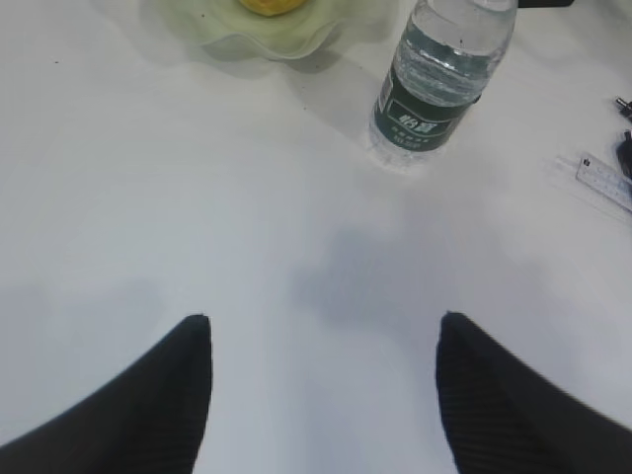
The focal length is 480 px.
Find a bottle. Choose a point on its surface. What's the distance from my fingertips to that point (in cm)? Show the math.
Where the fingertips would meet: pixel (325, 349), depth ≈ 12.0 cm
Bottle: pixel (455, 39), depth ≈ 26.1 cm
Forward = object depth - fingertip depth = 26.1 - 12.0 = 14.1 cm
Right of the fingertips ≈ 7.2 cm
Down from the fingertips ≈ -12.8 cm
Straight-line distance = √(forward² + right² + down²) = √(14.1² + 7.2² + (-12.8)²) = 20.4 cm
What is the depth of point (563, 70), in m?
0.420
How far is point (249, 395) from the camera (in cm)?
29.2
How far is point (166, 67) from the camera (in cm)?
37.2
